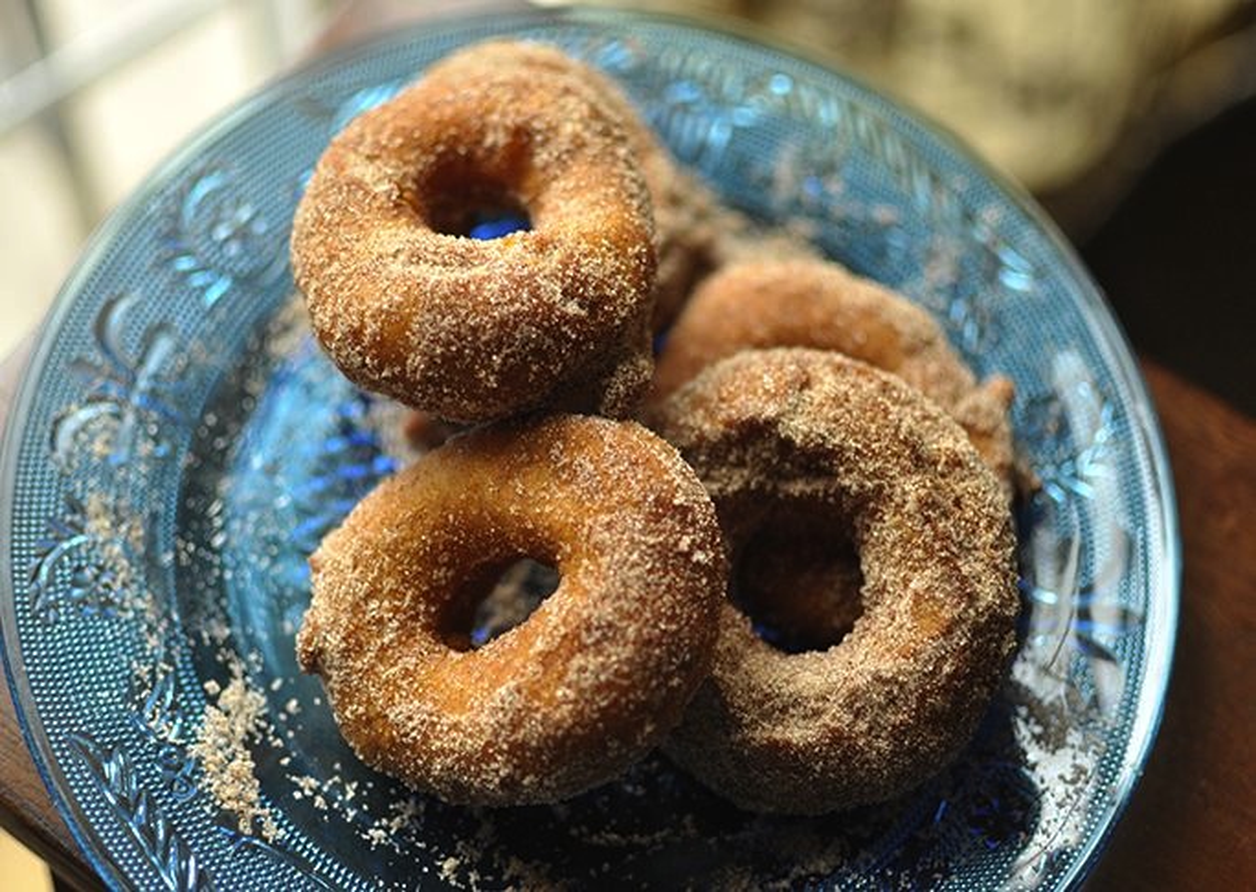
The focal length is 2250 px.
the stack of doughnuts width across: 6.1 inches
real length of the golden brown doughnut located at column 906, row 584: 3.2 inches
